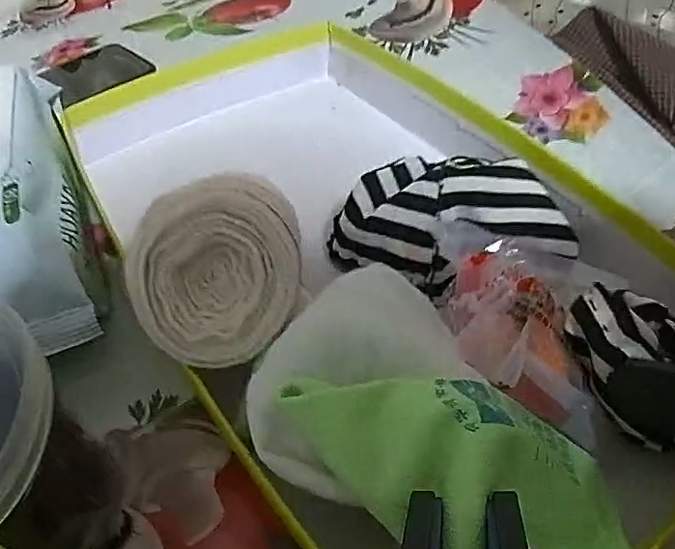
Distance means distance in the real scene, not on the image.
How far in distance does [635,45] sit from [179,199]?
1.914 ft

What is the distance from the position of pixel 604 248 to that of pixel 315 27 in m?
0.197

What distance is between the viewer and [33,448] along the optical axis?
11.5cm

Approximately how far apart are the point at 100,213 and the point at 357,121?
14.3cm

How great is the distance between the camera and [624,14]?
0.664 meters

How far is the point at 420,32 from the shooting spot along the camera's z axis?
357 mm

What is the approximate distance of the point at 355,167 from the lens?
267mm

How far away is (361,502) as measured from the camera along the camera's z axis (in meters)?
0.127

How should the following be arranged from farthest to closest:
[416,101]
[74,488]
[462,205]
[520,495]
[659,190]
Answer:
[416,101] → [659,190] → [462,205] → [74,488] → [520,495]

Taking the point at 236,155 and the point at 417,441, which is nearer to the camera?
the point at 417,441

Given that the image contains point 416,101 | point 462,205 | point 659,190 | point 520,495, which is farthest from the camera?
point 416,101

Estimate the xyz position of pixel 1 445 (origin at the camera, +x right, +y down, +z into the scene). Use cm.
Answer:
(-7.8, 3.4, 11.5)

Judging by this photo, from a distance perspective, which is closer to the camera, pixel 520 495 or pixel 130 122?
pixel 520 495

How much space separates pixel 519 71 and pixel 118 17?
33.2 centimetres

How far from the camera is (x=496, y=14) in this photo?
32.6 centimetres

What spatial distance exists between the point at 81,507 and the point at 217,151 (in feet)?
0.578

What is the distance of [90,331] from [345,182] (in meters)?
0.129

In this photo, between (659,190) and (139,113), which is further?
(139,113)

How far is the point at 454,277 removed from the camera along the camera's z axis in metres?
0.183

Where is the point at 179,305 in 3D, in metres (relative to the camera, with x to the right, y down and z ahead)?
(-0.039, 0.007, 0.141)

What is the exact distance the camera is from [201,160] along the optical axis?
27.3 centimetres

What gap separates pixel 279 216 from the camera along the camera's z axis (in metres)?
0.143

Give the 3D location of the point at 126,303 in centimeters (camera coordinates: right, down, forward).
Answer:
(-8.0, 0.9, 21.4)
